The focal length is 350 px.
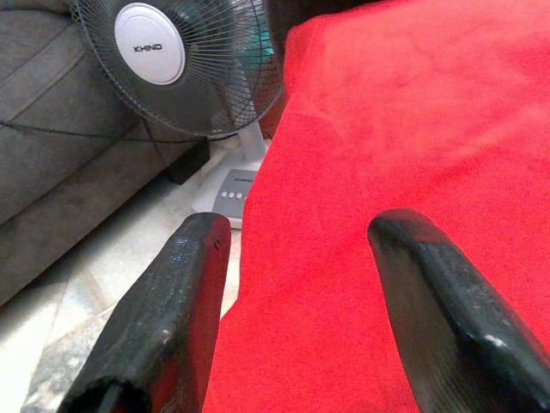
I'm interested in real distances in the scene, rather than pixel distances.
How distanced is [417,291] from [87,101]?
644mm

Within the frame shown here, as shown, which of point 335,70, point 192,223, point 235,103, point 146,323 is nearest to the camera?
point 146,323

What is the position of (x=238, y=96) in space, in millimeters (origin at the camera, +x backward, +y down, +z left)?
(-513, -156, 54)

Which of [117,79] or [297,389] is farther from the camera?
[117,79]

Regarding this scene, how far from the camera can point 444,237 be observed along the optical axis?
77mm

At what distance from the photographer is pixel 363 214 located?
22.1 centimetres

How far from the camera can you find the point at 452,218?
7.49 inches

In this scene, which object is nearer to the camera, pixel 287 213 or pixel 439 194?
pixel 439 194

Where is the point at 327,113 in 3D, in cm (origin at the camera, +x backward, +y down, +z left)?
(-24.7, -6.4, -3.7)

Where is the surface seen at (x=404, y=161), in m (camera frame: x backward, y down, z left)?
(-0.208, -0.025, -0.077)

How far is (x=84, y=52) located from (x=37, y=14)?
10.4 centimetres

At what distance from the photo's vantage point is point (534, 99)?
17.5 centimetres

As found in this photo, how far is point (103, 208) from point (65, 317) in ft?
0.718

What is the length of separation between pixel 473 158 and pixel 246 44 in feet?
1.225

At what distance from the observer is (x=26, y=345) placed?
25.19 inches

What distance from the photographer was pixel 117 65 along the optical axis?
501 mm

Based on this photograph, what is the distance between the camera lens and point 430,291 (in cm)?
6.6

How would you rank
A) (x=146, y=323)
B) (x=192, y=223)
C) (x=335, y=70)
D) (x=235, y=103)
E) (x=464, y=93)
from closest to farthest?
1. (x=146, y=323)
2. (x=192, y=223)
3. (x=464, y=93)
4. (x=335, y=70)
5. (x=235, y=103)

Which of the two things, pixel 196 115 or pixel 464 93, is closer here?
pixel 464 93

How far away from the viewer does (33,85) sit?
527 mm

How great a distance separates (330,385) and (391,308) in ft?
0.575

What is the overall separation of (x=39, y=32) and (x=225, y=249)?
0.642 metres

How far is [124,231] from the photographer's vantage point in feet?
2.630
